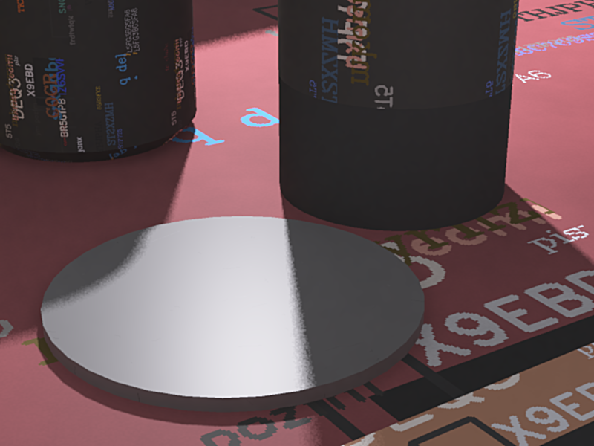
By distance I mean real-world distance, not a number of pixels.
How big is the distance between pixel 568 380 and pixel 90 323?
15.9cm

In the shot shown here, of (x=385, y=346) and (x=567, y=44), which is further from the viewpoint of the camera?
(x=567, y=44)

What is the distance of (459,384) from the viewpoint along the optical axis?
11.66 inches

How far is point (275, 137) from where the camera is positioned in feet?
1.486

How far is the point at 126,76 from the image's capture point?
0.416 meters

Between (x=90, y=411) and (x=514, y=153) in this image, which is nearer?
(x=90, y=411)

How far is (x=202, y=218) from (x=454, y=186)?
0.258 ft

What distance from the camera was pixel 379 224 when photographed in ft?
1.235

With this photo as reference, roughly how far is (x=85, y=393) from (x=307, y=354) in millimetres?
55

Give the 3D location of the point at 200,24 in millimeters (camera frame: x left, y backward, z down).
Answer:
(47, -596, -97)

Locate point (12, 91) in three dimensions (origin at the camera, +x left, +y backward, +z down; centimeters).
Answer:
(9.8, -41.7, -4.5)

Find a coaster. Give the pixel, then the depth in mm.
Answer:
(232, 314), 320 mm

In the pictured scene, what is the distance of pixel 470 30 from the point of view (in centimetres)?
35.5

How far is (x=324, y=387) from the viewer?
28.9cm

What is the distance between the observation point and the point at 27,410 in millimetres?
286

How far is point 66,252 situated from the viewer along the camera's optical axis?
0.363 meters

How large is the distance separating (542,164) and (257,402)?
0.601 feet

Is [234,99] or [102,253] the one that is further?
[234,99]
